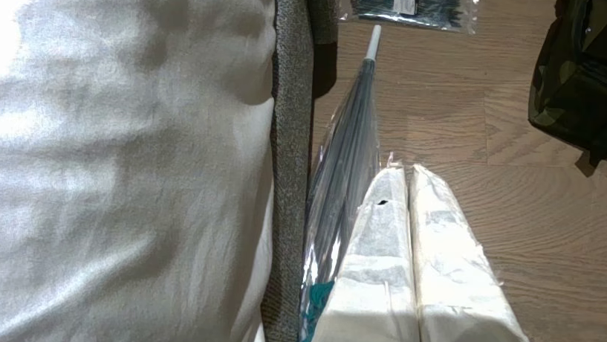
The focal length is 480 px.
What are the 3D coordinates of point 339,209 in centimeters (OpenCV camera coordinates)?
(5.3, 5.4, 67.3)

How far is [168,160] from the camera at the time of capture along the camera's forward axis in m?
0.201

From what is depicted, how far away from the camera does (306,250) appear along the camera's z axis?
24.93 inches

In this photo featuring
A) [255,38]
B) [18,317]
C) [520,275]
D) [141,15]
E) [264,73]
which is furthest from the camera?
[520,275]

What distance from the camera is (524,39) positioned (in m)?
0.768

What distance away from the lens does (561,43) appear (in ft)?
2.242

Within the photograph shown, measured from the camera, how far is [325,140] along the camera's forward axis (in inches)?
29.11

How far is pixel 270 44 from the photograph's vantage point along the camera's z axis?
36.6 centimetres

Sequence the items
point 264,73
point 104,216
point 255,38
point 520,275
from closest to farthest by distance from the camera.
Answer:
point 104,216, point 255,38, point 264,73, point 520,275

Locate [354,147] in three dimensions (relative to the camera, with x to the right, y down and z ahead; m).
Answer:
(0.079, -0.035, 0.719)

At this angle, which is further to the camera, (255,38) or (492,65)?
(492,65)

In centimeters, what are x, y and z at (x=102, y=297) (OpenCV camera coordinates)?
(-6.6, 4.2, 16.5)

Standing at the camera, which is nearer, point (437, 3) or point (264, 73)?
point (264, 73)

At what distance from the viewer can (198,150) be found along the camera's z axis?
0.724ft

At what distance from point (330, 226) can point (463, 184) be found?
21.1cm

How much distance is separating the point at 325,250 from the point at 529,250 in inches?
11.58

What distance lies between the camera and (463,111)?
740 millimetres

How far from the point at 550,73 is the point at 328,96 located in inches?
13.41

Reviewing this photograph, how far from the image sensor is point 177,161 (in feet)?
0.683

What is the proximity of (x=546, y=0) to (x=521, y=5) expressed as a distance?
0.147 ft

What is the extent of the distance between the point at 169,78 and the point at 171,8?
0.030 meters

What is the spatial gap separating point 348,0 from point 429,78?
20.2 cm

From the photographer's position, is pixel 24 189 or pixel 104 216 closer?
pixel 24 189
